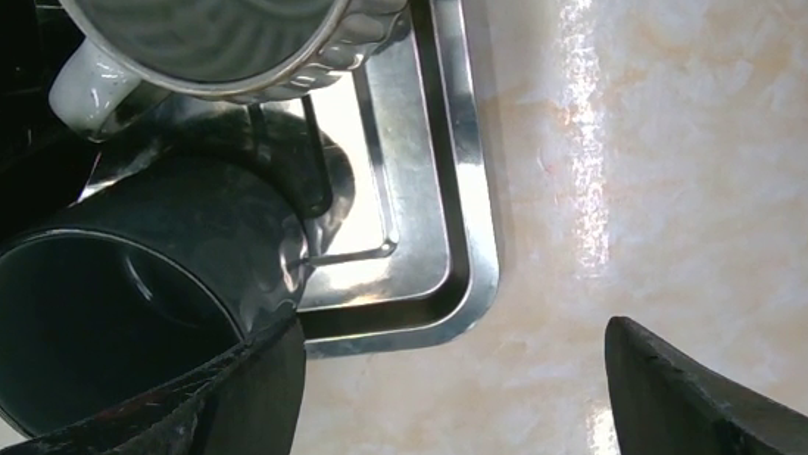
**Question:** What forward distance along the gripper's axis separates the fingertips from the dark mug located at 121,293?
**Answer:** Approximately 2.9 inches

